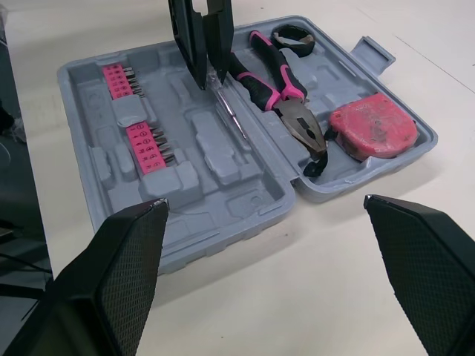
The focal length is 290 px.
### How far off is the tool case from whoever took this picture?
Roughly 7.6 inches.

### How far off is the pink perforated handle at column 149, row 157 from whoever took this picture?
Roughly 7.7 inches.

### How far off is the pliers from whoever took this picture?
Roughly 9.5 inches.

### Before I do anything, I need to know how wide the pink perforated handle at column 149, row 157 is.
About 0.6 inches.

